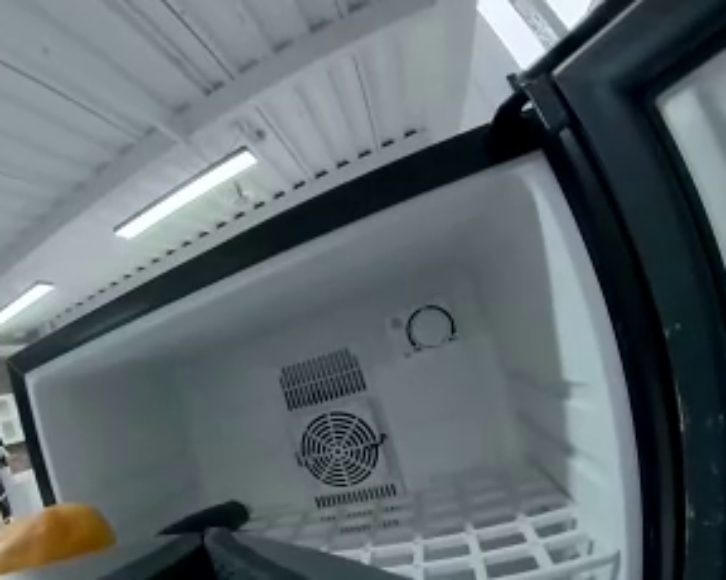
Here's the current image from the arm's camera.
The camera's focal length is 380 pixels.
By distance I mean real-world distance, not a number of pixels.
how far between the spot at (253, 369) and the spot at (507, 64)
Answer:
4429 mm
What is the distance between the camera and the spot at (170, 245)?
Answer:
3583 mm
Length of the straight line joining the spot at (97, 271) and the spot at (31, 553)?
Answer:
4009 mm
